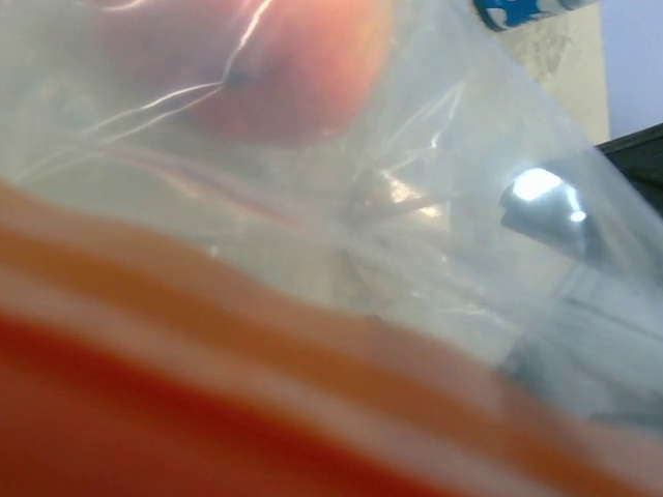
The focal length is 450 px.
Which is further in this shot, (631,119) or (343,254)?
(631,119)

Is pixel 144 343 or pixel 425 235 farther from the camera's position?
pixel 425 235

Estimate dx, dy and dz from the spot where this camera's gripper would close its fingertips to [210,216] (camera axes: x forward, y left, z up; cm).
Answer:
(1.0, 2.9, 3.7)

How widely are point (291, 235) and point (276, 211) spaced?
1.2cm

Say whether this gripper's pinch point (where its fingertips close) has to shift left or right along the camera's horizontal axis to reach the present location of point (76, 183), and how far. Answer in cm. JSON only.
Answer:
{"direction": "left", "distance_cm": 6.8}

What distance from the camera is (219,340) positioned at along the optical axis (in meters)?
0.144

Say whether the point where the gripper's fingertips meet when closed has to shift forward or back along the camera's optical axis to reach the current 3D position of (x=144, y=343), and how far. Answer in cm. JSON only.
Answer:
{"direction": "back", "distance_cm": 2.0}

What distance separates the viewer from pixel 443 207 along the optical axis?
0.783ft

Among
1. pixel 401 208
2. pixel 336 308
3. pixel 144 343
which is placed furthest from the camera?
pixel 401 208

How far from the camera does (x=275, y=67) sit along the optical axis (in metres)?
0.182

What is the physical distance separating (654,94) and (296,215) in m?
0.410

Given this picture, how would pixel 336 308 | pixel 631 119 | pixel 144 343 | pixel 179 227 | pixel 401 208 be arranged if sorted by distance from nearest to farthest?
pixel 144 343
pixel 179 227
pixel 336 308
pixel 401 208
pixel 631 119

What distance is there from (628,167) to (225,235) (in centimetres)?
13.4

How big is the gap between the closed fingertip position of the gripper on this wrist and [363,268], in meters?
0.061

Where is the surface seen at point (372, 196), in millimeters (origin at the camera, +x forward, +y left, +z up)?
(211, -19, 25)

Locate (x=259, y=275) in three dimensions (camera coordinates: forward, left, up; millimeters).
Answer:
(172, 28, -11)

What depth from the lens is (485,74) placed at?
271 millimetres

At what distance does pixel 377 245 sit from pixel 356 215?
0.056 ft

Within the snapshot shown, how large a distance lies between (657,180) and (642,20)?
36.7 cm

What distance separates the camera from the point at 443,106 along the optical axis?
0.249 m

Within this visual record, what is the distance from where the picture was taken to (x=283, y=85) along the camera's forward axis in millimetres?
185

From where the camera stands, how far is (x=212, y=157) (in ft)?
0.541

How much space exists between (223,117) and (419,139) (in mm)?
110

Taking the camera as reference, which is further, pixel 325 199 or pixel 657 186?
pixel 325 199

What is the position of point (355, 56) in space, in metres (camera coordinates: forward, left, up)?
(0.209, -0.011, 0.089)

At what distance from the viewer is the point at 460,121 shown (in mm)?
257

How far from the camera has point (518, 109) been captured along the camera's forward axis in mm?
289
